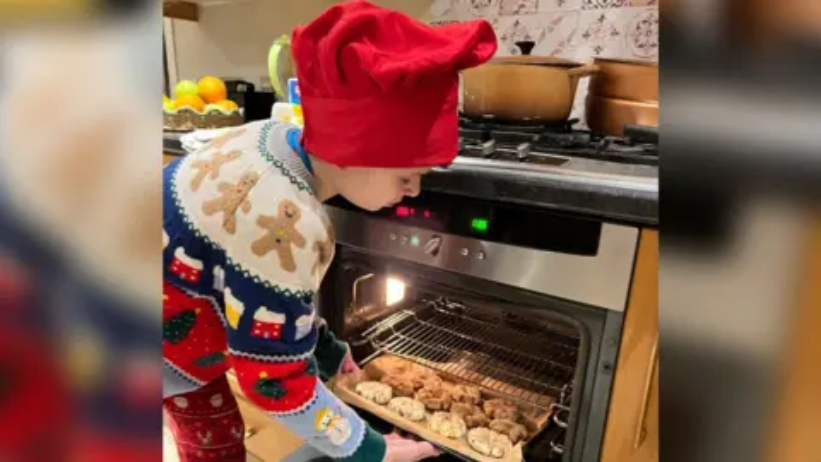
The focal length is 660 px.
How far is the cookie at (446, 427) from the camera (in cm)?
114.6
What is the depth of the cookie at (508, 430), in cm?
113.5
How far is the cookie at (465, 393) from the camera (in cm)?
125.0
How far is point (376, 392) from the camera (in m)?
1.225
